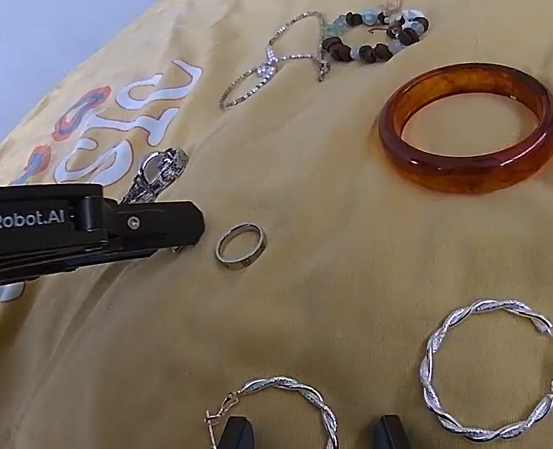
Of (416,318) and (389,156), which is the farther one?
(389,156)

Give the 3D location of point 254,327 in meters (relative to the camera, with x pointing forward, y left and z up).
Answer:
(0.140, 0.007, -0.033)

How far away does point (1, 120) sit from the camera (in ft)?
4.168

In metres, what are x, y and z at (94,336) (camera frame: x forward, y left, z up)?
(0.173, 0.079, -0.045)

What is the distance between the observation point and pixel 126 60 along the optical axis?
0.484 m

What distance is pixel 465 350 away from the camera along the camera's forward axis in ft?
0.338

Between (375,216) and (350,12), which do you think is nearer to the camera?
(375,216)

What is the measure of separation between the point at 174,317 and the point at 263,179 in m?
0.072

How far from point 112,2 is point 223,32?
5.032 ft

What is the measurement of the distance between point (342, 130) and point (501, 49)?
3.68 inches

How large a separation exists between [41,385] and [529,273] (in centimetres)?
19.7

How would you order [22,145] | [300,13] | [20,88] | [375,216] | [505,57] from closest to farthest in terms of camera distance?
[375,216] → [505,57] → [300,13] → [22,145] → [20,88]

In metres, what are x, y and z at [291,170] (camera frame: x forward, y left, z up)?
(0.189, -0.006, 0.024)

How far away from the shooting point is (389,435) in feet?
0.294

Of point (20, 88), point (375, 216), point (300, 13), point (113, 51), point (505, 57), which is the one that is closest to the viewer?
point (375, 216)

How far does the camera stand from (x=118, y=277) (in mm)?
195

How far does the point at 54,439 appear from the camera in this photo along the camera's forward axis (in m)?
0.143

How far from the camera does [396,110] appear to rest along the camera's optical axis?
177 mm

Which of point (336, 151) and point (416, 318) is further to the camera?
point (336, 151)

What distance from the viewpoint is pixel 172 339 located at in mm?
152

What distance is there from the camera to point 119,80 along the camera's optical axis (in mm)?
423

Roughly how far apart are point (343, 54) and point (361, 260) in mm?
155

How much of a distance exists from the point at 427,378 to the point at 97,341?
0.134m
